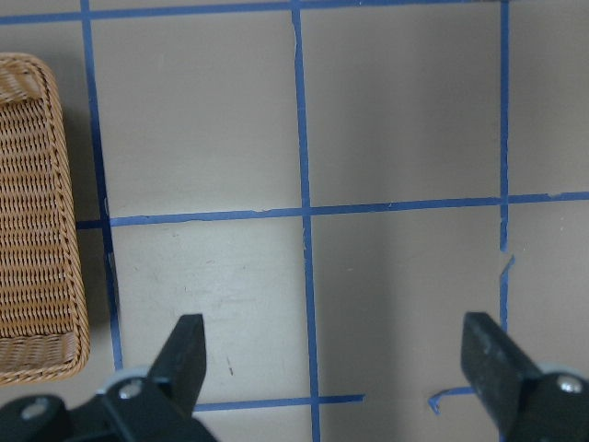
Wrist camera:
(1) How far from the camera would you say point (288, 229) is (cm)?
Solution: Roughly 51.7 centimeters from the viewpoint.
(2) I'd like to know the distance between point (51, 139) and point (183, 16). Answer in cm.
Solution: It comes to 19.8 centimeters.
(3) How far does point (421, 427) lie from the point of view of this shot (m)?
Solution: About 0.550 meters from the camera.
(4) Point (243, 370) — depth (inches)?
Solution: Somewhere near 21.1 inches.
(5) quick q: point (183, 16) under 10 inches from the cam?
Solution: no
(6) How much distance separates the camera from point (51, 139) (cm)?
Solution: Somewhere near 44.0 centimeters.
